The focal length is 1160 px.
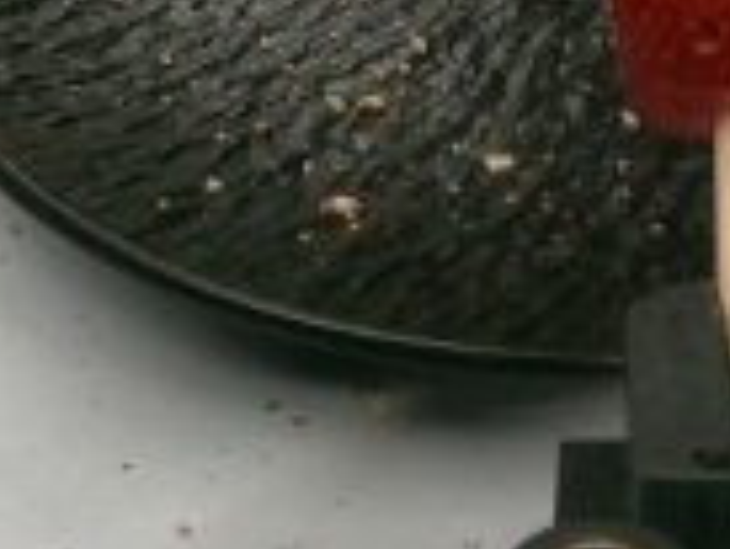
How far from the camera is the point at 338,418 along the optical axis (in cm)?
16.7

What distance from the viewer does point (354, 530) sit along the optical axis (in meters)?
0.154

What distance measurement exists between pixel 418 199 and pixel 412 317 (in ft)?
0.110

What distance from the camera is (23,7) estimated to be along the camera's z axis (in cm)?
20.3

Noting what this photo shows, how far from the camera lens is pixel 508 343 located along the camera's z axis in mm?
147

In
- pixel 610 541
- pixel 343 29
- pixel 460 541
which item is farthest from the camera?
pixel 343 29

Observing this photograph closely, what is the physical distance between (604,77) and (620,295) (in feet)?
0.207

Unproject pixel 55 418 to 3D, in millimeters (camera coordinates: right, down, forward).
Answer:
(-40, 20, 168)

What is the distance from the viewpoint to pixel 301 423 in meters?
0.167

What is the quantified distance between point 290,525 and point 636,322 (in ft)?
0.238

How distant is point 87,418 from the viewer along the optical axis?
0.551 feet

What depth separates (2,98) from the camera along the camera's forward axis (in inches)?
7.14

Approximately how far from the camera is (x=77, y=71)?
19.4cm

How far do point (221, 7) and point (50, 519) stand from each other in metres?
0.099

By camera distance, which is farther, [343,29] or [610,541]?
[343,29]

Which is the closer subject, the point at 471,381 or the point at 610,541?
the point at 610,541

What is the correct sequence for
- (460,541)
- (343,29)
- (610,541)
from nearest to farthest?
(610,541) < (460,541) < (343,29)

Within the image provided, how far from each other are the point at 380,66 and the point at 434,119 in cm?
1.7

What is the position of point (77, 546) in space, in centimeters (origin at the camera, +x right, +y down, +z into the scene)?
(-3.5, 3.4, 15.4)

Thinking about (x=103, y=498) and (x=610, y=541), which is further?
(x=103, y=498)

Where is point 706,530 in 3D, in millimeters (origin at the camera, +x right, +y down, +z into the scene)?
(23, 17, 74)

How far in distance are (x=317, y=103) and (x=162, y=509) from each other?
0.241ft

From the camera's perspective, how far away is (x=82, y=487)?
0.160 m
